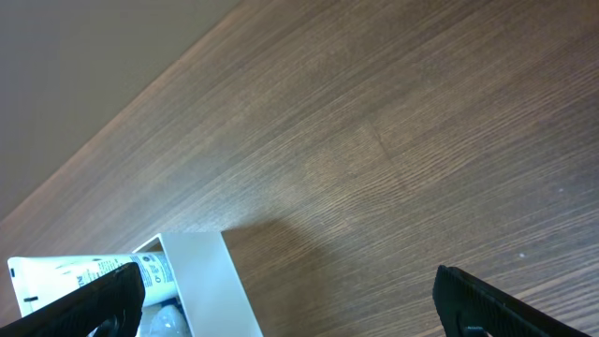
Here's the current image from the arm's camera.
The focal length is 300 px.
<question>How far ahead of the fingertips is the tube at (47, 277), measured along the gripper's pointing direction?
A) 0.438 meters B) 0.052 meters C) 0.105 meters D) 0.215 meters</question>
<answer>C</answer>
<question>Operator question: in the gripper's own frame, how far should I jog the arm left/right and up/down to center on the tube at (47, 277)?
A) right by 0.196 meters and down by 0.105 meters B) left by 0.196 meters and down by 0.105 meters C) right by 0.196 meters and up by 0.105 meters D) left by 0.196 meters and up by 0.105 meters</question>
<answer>B</answer>
